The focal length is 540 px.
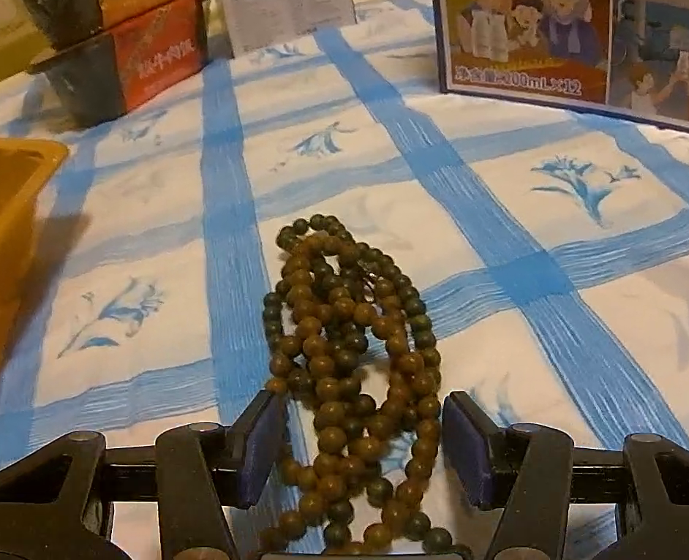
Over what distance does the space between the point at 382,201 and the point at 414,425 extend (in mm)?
135

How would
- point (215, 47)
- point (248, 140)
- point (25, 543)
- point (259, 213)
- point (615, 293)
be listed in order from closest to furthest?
point (25, 543), point (615, 293), point (259, 213), point (248, 140), point (215, 47)

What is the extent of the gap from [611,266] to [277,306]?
14.1 centimetres

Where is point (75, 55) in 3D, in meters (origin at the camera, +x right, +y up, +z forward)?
(-0.241, 0.199, 0.415)

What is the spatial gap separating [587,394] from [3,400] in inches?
9.59

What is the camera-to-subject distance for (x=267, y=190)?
30.2cm

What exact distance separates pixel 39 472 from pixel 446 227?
0.206m

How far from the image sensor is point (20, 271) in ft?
0.907

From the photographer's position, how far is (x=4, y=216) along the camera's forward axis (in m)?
0.233

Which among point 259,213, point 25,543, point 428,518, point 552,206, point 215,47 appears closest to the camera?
point 25,543

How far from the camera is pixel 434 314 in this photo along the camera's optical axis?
20.9 centimetres

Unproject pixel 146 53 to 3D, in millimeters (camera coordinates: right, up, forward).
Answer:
(-190, 215, 464)

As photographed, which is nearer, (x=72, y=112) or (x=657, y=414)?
(x=657, y=414)

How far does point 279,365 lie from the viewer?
18.8 centimetres

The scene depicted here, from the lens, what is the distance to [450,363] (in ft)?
0.622

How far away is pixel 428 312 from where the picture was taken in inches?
8.26

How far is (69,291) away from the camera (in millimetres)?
265

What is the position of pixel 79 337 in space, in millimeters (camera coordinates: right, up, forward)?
(-125, -27, 236)

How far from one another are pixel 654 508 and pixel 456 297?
154mm

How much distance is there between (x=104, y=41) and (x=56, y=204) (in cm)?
17.7

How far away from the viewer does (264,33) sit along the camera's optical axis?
51.2 centimetres

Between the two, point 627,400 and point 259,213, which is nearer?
point 627,400

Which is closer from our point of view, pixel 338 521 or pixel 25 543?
pixel 25 543
